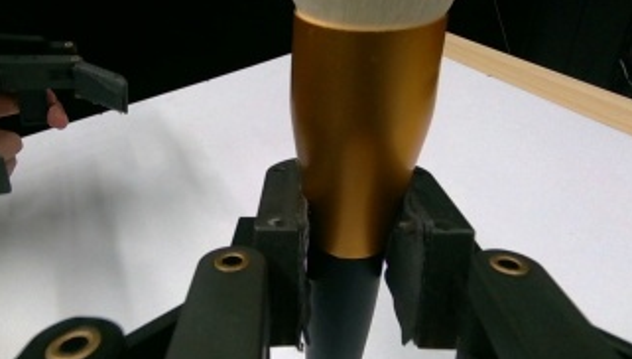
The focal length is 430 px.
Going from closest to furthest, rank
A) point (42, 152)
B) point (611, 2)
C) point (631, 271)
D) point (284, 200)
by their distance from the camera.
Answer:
point (284, 200), point (631, 271), point (42, 152), point (611, 2)

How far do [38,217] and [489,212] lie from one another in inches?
13.68

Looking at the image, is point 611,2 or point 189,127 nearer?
point 189,127

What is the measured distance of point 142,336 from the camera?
0.208 feet

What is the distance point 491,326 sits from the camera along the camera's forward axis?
6.2cm

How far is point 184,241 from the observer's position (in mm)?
306

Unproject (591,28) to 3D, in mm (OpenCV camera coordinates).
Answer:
(755, -414, 1173)

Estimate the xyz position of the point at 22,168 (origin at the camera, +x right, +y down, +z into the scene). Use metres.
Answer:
(-0.278, -0.010, 0.394)

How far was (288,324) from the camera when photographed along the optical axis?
0.252 feet

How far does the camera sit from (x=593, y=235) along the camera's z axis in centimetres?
28.0

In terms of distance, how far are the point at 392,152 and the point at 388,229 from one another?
21 mm

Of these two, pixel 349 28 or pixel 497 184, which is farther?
pixel 497 184

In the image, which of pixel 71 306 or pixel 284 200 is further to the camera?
pixel 71 306

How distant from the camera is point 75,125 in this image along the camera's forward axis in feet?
1.473

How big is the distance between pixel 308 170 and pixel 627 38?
1441 millimetres

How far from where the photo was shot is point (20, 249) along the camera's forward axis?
1.026ft

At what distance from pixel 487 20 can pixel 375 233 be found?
1.423 metres

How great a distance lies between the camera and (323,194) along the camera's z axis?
0.264ft

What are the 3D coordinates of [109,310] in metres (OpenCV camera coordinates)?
(-0.129, 0.082, 0.266)

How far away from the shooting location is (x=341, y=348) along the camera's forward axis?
0.106 m

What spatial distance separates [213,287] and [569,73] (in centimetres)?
145.5

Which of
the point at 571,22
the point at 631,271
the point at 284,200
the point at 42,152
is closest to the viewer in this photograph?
the point at 284,200

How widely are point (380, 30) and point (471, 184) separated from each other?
0.288 m
